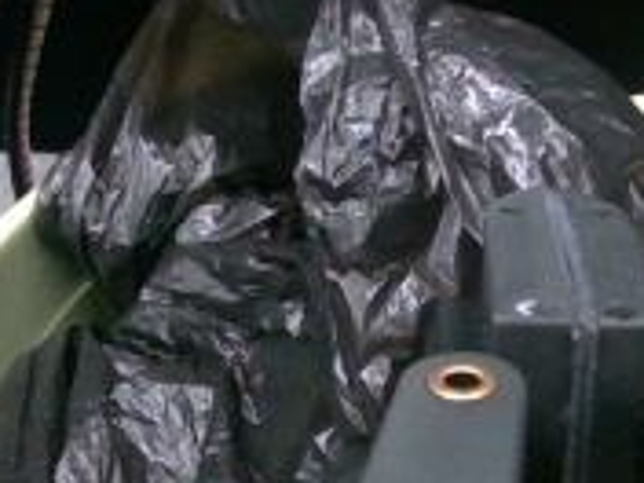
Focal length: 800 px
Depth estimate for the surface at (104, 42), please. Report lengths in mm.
1235 millimetres

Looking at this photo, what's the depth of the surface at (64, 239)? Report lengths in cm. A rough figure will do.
23 centimetres

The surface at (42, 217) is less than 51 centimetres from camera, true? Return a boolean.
true

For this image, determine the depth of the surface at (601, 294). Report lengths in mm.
83 millimetres

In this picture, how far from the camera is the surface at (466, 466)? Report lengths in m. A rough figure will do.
0.06 metres

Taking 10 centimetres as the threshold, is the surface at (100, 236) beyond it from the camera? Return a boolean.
true

